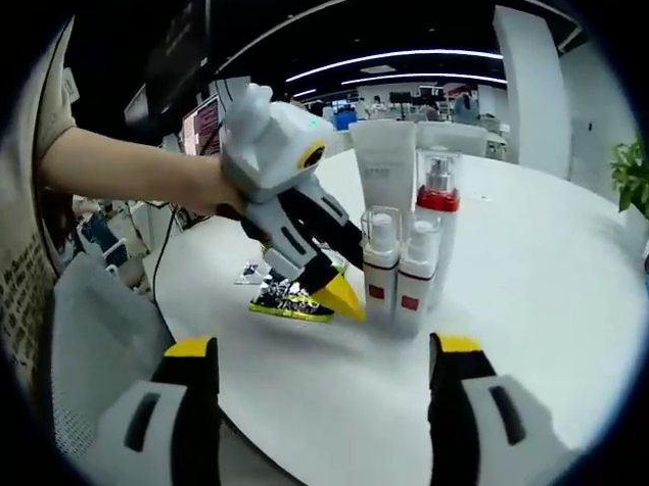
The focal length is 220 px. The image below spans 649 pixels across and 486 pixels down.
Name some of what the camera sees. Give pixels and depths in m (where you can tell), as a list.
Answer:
- white tube (384, 161): 0.173 m
- taller pump bottle (437, 213): 0.154 m
- white round table (530, 303)

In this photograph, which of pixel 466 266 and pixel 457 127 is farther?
pixel 457 127

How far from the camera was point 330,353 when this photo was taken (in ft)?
0.627

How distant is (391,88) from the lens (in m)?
4.152

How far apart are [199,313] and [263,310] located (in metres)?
0.106

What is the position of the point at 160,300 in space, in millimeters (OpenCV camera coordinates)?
(-293, 104, 293)

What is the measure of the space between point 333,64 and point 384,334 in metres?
5.401

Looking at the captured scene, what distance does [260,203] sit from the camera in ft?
0.521

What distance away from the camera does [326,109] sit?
8.531ft

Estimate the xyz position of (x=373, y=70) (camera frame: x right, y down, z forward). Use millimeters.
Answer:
(1232, -4297, 3976)

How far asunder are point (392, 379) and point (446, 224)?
14.1cm

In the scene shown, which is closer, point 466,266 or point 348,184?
point 466,266

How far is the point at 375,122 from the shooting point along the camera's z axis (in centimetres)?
16.0

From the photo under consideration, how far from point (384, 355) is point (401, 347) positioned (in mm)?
18

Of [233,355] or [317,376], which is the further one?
[233,355]

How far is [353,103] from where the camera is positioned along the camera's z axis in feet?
15.058

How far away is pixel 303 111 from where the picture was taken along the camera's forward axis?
140 millimetres

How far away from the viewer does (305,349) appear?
199 millimetres
